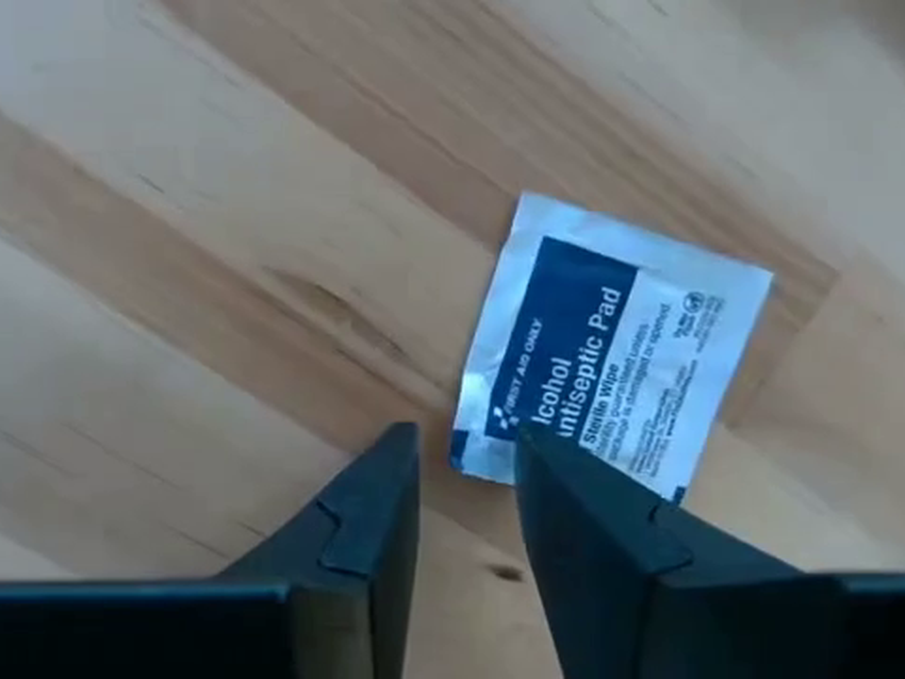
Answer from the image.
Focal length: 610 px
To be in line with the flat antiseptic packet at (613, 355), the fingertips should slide 0.026 m right.
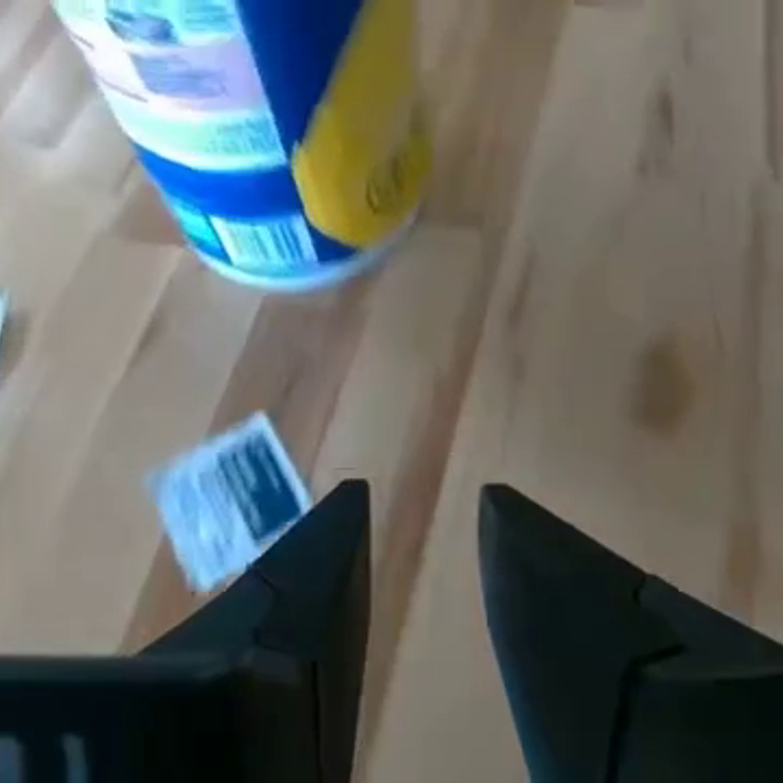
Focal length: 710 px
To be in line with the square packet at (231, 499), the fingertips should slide 0.061 m left.
